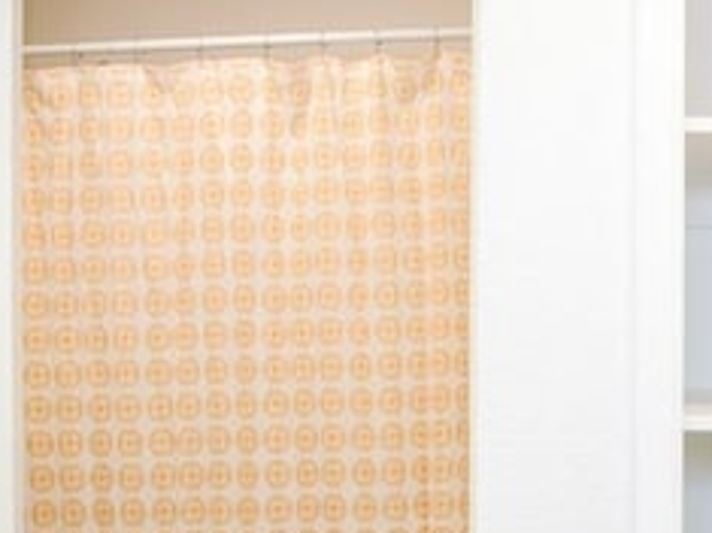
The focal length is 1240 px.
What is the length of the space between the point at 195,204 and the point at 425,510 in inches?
33.5

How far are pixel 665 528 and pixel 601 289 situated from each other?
0.92 feet

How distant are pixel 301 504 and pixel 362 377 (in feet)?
1.05

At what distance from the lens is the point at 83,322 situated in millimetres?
2925

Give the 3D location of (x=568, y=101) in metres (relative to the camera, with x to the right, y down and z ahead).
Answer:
(0.24, -0.19, 1.39)

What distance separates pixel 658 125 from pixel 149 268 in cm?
172

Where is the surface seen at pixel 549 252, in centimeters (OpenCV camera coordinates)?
(22, -2, 138)

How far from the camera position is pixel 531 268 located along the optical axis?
138 cm

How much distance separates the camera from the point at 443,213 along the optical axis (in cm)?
275

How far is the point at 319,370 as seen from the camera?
9.19 ft

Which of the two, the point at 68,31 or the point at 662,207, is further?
the point at 68,31

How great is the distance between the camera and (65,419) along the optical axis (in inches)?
115

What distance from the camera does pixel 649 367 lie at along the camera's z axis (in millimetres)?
1355

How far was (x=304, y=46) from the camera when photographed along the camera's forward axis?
10.4 feet

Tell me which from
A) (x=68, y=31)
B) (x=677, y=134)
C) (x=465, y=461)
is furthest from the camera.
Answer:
(x=68, y=31)

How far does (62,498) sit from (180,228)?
67 centimetres

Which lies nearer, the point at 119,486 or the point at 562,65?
the point at 562,65

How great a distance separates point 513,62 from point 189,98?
1.58 meters

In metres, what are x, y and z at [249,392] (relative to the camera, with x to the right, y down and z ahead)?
(-0.23, 0.28, 2.83)

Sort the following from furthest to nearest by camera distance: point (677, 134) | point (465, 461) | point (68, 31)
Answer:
point (68, 31) → point (465, 461) → point (677, 134)

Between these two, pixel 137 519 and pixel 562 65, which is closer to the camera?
pixel 562 65

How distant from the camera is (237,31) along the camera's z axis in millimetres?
3607

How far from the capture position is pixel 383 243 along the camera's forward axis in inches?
109
